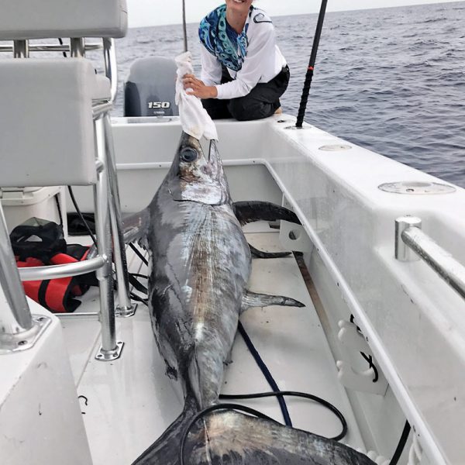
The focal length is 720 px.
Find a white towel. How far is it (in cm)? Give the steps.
Position in the image: (191, 105)
Endpoints: (177, 56), (201, 137)
Apparent size = sqrt((201 - 177)^2 + (137 - 56)^2) = 84 px
Real size: about 53.6 cm
Distance = focal length * real size / apparent size = 720 * 53.6 / 84 = 459.4 cm
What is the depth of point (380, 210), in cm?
260.8
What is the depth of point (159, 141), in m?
5.07
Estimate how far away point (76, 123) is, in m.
2.45
